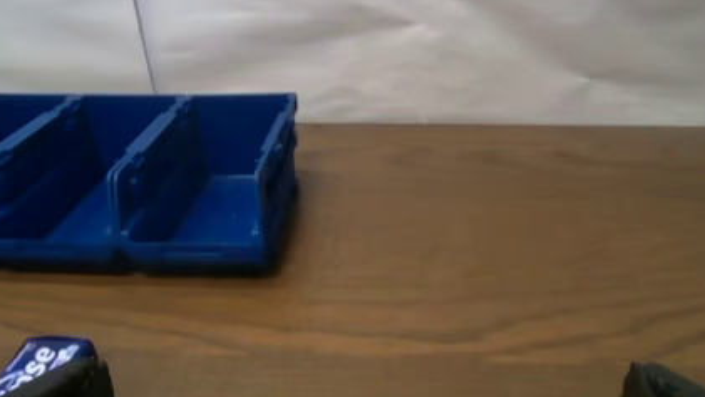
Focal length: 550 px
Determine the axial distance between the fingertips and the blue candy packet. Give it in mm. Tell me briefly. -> Approximately 144 mm.
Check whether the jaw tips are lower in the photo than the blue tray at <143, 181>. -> Yes.
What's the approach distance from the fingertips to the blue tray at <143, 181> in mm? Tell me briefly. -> Roughly 262 mm ahead of the tips.
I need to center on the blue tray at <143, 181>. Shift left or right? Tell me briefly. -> I'm going with left.
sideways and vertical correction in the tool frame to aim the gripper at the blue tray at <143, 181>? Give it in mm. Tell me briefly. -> Move the gripper 164 mm left and 97 mm down.
